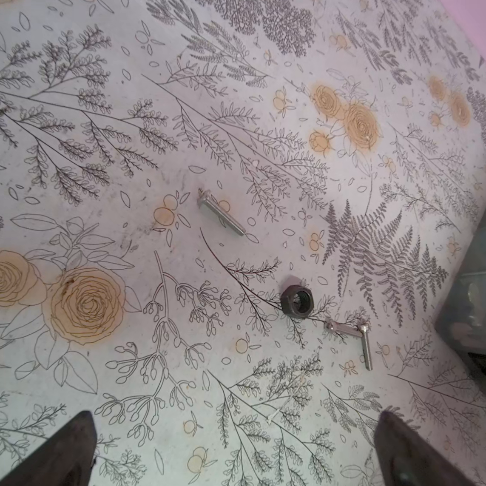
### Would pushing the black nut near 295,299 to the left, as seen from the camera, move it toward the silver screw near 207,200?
yes

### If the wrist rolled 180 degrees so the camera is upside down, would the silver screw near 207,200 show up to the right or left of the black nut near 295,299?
right

